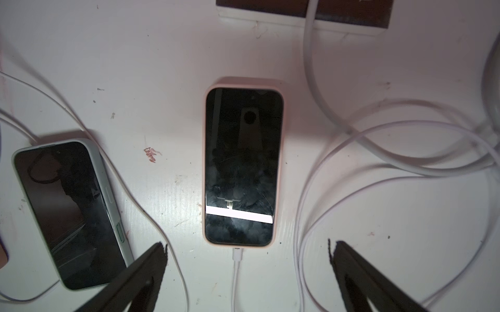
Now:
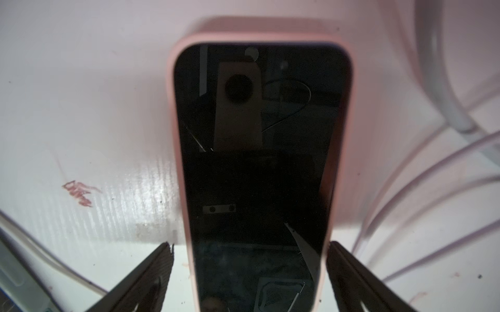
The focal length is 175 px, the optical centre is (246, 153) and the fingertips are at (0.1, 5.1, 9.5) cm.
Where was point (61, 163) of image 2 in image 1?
[146, 138]
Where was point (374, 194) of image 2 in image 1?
[307, 169]
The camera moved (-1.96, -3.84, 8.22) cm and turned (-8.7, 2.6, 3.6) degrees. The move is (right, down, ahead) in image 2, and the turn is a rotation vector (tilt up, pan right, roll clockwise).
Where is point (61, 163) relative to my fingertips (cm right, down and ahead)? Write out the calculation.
Same point in image 1: (146, 138)
Lens distortion: small
Corrected for the turn = (146, 138) rotated by (8.7, -2.6, -3.6) degrees = (131, 117)
Disparity in x = 131 - 61 = 70 px
Pixels from centre = 131 - 246 = -115 px
Depth = (focal length × move right - pixels from centre × move ahead) / disparity = (175 × (-1.96) - (-115) × 8.22) / 70 = (-343 - (-945.3)) / 70 = 602.3 / 70 = 8.6 cm
Right of the camera = (x - centre x) × depth / focal length = (61 - 246) × 8.6 / 175 = -9.1 cm
Down from the camera = (y - centre y) × depth / focal length = (163 - 153) × 8.6 / 175 = 0.5 cm
From the fingertips = (right, down, depth) - fingertips = (-9.1, 0.5, 8.6) - (0.1, 5.1, 9.5) = (-9.2, -4.6, -0.9) cm
If I closed now, would that point be between the fingertips? no
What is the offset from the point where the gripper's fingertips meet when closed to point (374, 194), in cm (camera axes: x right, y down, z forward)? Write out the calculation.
Same point in image 1: (307, 169)
Lens distortion: small
Corrected for the turn = (307, 169) rotated by (8.7, -2.6, -3.6) degrees = (298, 139)
Disparity in x = 298 - 374 = -76 px
Pixels from centre = 298 - 246 = 52 px
Depth = (focal length × move right - pixels from centre × move ahead) / disparity = (175 × (-1.96) - 52 × 8.22) / (-76) = (-343 - 427.44) / (-76) = -770.44 / (-76) = 10.1 cm
Right of the camera ≈ 7.4 cm
Down from the camera ≈ 2.2 cm
From the fingertips = (right, down, depth) - fingertips = (7.4, 2.2, 10.1) - (0.1, 5.1, 9.5) = (7.3, -2.9, 0.6) cm
If I closed now, would that point be between the fingertips? no
